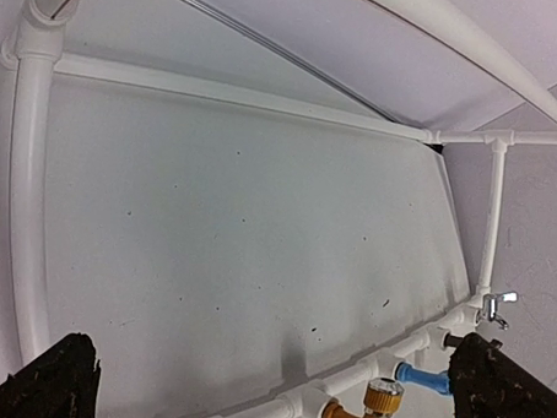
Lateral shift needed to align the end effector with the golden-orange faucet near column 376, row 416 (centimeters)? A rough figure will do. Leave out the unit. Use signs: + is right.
+10

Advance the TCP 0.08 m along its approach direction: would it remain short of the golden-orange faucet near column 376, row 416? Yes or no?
Yes.

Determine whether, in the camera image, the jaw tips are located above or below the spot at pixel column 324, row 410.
Above.

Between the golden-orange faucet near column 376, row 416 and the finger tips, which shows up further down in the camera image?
The golden-orange faucet near column 376, row 416.

